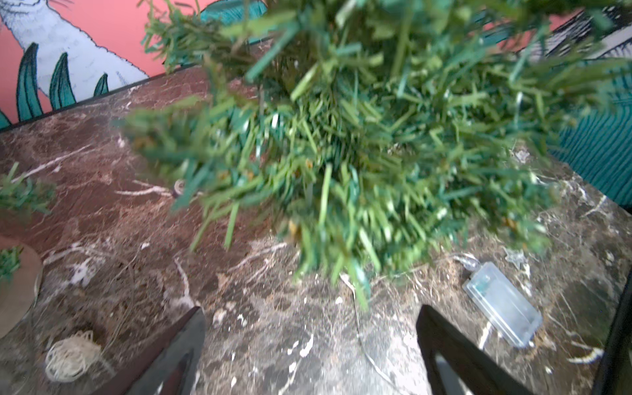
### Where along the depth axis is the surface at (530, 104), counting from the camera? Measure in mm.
104 millimeters, roughly.

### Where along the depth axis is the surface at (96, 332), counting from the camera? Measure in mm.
223 millimeters, roughly.

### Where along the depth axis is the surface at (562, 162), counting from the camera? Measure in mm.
439 millimeters, roughly.

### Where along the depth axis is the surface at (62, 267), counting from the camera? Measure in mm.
242 millimeters, roughly.

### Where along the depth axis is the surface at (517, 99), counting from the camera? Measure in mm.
104 millimeters, roughly.

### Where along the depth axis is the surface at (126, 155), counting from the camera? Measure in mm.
309 millimeters, roughly.

